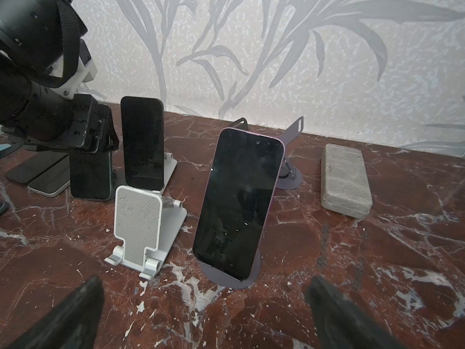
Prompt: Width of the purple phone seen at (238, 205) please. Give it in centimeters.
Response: 6.9

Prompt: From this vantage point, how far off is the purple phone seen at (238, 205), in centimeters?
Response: 21.9

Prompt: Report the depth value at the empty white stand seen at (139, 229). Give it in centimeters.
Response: 25.3

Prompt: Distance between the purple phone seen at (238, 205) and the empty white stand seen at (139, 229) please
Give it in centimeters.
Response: 12.5

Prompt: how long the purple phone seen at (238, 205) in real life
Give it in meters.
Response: 0.143

